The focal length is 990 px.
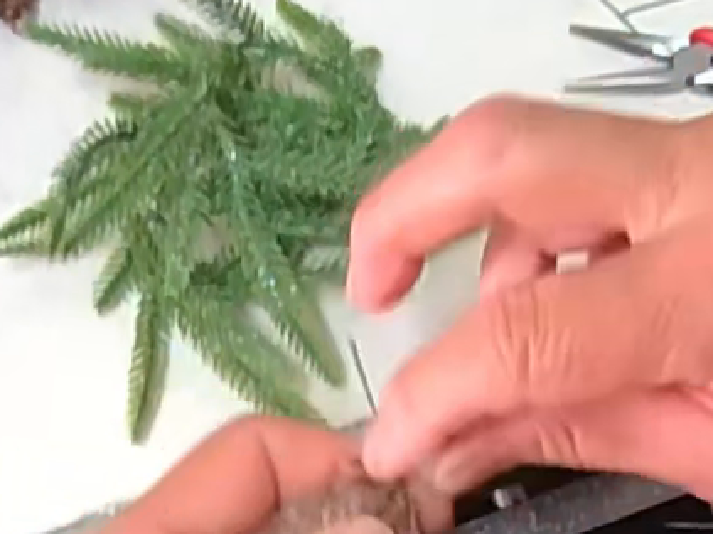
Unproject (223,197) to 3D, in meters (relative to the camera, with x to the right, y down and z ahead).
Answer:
(-0.040, -0.021, 0.307)

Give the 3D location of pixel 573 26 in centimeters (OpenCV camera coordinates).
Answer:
(8.0, -8.9, 36.0)

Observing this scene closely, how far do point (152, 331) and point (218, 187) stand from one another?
0.178 ft

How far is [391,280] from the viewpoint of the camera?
183mm

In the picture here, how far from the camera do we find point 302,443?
0.675ft

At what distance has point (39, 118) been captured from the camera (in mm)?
370

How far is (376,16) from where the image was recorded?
37.9 cm

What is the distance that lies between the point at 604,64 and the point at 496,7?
0.164 feet

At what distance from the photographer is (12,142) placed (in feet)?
1.21

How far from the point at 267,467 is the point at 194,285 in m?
0.12

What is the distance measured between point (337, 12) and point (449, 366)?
0.793ft

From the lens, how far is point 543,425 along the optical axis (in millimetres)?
178

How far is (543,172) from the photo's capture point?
0.16 meters

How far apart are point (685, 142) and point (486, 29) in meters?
0.23

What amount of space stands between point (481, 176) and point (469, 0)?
235 mm

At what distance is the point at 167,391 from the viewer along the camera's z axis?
0.33 metres

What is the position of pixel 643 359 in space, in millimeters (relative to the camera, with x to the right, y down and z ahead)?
(44, 14, 149)

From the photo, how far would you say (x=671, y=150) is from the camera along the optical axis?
6.16 inches
